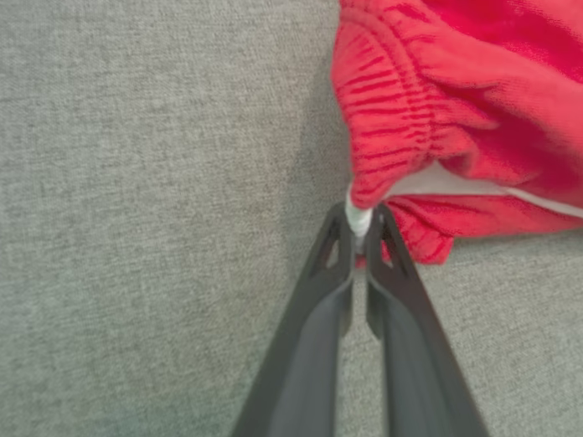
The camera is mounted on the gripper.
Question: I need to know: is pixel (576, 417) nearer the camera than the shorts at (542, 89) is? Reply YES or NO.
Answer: NO

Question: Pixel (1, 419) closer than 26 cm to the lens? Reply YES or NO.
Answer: YES

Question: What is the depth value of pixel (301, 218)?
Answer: ~13.1 cm

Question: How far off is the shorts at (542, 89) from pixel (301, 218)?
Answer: ~7.9 cm

